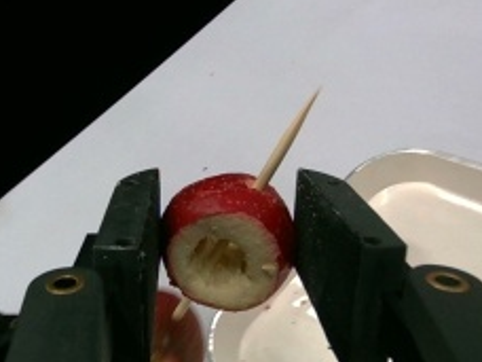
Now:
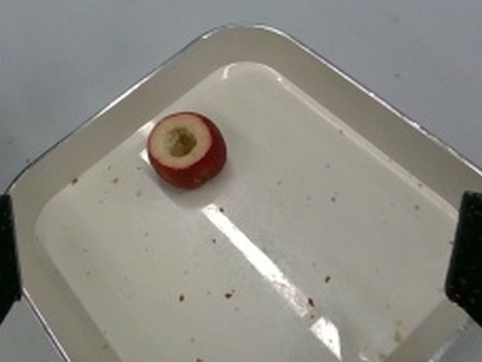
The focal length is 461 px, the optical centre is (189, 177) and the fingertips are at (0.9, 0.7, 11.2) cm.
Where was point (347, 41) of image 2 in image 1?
out of view
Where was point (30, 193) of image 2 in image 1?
[231, 327]
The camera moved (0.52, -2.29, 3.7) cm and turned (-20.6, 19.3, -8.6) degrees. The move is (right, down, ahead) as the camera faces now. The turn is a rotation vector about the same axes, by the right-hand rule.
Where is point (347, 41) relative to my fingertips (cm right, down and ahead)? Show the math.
In image 1: out of view, so can't triangulate
Estimated depth ≈ 21.7 cm
Right of the camera = (x - centre x) · depth / focal length = (347 - 189) · 21.7 / 461 = 7.4 cm
Down from the camera = (y - centre y) · depth / focal length = (41 - 177) · 21.7 / 461 = -6.4 cm
Offset = (right, down, depth) - fingertips = (7.4, -6.4, 21.7) - (0.9, 0.7, 11.2) = (6.5, -7.1, 10.5) cm
Would closing now pinch that exact spot? no
